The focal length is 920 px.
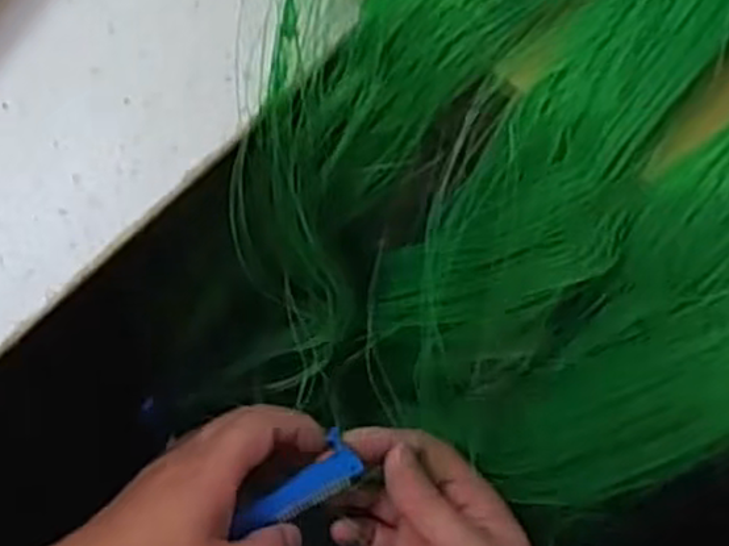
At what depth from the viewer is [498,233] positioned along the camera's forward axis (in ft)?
1.389

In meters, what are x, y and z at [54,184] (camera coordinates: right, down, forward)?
(-0.135, -0.039, 0.382)

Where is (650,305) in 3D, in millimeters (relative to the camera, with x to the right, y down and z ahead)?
(118, 15, 425)

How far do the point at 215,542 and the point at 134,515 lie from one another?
40 millimetres

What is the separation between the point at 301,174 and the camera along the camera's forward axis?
0.439 metres

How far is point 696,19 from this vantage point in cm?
39.9

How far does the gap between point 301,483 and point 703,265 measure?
20.9 centimetres

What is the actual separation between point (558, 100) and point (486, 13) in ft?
0.153

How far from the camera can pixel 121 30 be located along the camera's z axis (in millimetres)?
407

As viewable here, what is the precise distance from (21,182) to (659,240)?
27.0cm

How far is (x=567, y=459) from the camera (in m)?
0.470

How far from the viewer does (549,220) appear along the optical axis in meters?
0.414

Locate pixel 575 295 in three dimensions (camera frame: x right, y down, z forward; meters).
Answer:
(0.091, 0.011, 0.443)

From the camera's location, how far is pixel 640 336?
1.413ft

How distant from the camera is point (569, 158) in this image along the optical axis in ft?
1.334

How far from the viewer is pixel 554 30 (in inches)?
15.90
